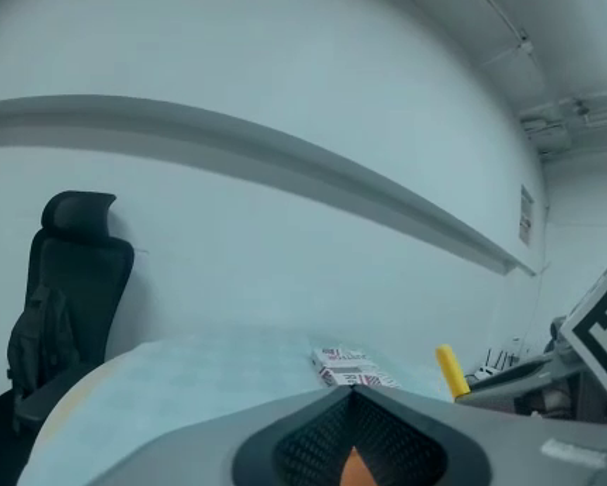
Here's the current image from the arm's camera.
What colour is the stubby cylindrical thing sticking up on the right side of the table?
Yellow

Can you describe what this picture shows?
A wide-angle view from a gripper over a pale table with a patterned red, white and dark item on it, a dark high-backed office chair to the left, a yellow cylindrical object and some equipment to the right, and a plain white wall behind.

Who is nearer to the camera, the spot at (345, 366) or the spot at (451, 371)?
I'd say the spot at (451, 371).

How much extra depth does the point at (380, 223) have over the point at (172, 272), in mm? Roughly is fine.
Around 287 millimeters, I think.

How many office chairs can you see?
One

Looking at this photo, what's the depth of the point at (227, 334), in mm? Roughly is fine.
Approximately 701 millimeters.

